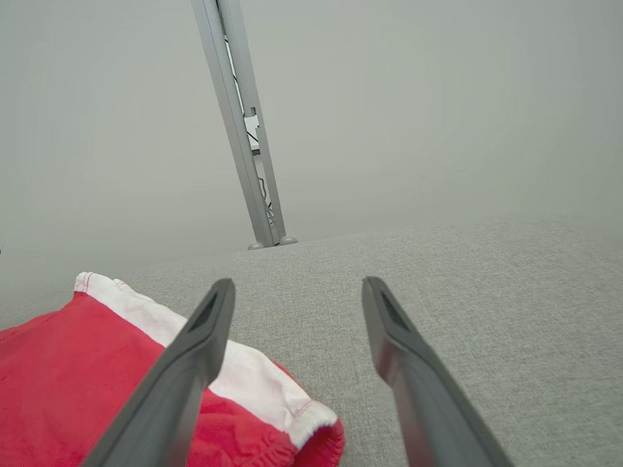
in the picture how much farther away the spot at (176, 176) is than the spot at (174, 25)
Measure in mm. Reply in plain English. Depth difference is 98 mm.
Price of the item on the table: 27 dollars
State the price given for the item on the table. The item's price is 27 dollars.
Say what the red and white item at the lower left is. It is a piece of fabric that looks like a garment.
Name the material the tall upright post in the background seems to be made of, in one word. Metal
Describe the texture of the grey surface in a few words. Fine, speckled woven texture
